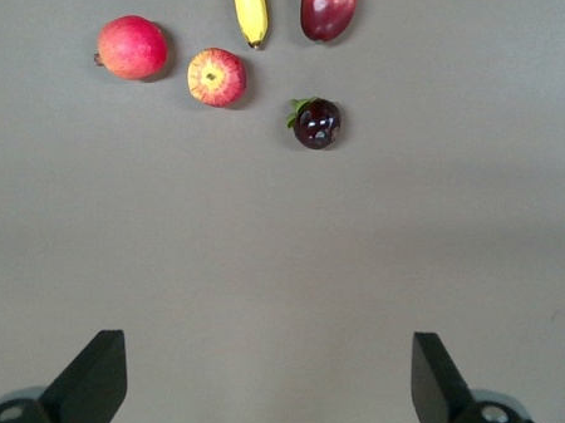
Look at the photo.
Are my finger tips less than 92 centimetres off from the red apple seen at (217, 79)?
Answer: Yes.
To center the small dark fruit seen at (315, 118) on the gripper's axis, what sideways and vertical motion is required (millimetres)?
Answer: 29 millimetres to the right, 90 millimetres up.
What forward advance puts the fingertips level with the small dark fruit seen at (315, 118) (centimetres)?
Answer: 41.9 centimetres.
